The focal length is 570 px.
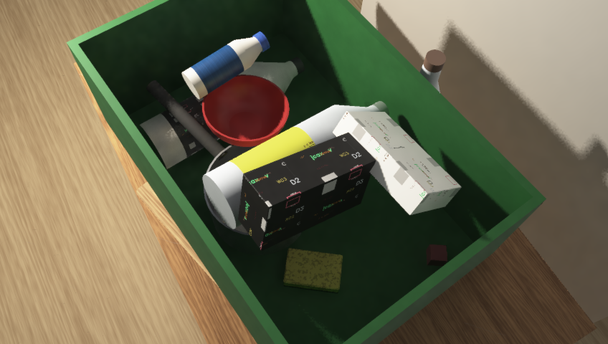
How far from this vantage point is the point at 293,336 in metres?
0.875

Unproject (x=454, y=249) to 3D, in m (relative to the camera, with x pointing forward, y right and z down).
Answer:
(0.950, 0.252, 0.130)

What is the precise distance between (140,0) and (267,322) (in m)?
1.878

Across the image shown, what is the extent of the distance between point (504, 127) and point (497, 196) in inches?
14.34

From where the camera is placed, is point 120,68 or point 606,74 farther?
point 120,68

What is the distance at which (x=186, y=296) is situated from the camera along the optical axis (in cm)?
90.1

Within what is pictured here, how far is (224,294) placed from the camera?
0.885 meters

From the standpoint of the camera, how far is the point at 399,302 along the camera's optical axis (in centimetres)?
68.5

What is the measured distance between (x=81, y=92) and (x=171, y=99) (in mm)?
1249

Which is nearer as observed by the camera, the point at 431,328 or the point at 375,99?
the point at 431,328

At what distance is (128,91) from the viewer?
99.8 centimetres

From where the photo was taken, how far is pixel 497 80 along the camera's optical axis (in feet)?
3.603

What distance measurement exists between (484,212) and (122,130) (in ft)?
1.841

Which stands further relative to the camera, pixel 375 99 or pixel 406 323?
pixel 375 99

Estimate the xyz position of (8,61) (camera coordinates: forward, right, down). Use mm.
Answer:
(2076, -1080, -404)

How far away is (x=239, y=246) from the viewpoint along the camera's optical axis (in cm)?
91.2

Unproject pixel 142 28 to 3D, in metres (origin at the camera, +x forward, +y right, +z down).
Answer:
(0.904, -0.257, -0.229)

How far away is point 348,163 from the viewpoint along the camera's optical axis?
2.442 feet

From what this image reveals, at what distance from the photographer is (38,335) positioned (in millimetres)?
1635

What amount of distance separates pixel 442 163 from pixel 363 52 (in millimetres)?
221

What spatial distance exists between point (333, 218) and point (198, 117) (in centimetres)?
28.2
